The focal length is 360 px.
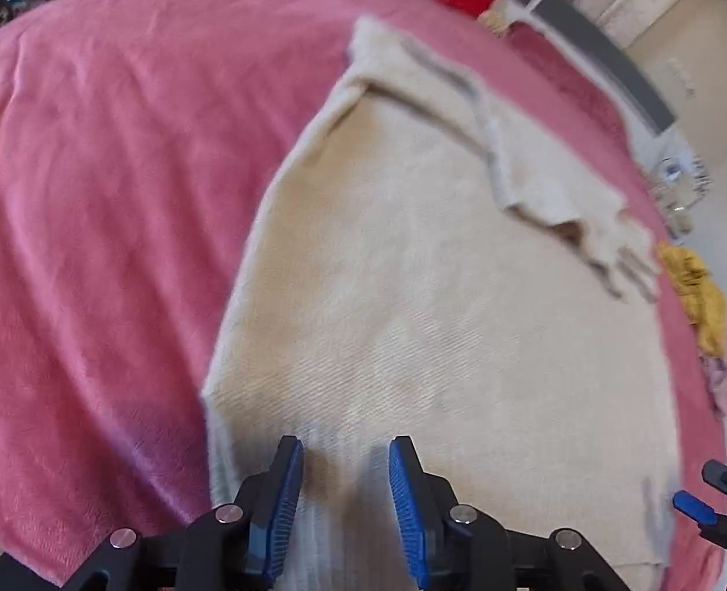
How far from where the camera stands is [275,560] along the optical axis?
2.37 inches

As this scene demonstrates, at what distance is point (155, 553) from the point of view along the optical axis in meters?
0.054

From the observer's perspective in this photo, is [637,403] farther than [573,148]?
No

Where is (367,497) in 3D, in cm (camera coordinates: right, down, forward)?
(0.2, 7.8, 12.2)

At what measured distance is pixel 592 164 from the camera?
2.048ft

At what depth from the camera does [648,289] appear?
405mm

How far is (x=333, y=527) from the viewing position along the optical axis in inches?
4.42

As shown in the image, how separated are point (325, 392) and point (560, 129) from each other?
0.781 m

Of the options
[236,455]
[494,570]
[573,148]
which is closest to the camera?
[494,570]

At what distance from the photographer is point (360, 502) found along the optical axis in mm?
120

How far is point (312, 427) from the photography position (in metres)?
0.125

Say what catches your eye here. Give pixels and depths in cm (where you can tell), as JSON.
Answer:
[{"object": "pink blanket", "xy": [63, 206]}, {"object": "cream sweater", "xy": [428, 322]}, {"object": "yellow garment", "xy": [701, 298]}, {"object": "ribbed hem", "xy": [330, 526], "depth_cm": 11.2}]

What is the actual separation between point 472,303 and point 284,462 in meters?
0.146

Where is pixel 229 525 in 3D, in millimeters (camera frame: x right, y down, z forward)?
(-30, 51, 63)

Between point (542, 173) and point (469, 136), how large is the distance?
3.92 inches

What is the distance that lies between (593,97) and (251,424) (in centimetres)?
180.7

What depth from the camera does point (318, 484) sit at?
0.386 feet

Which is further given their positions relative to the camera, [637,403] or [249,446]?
[637,403]
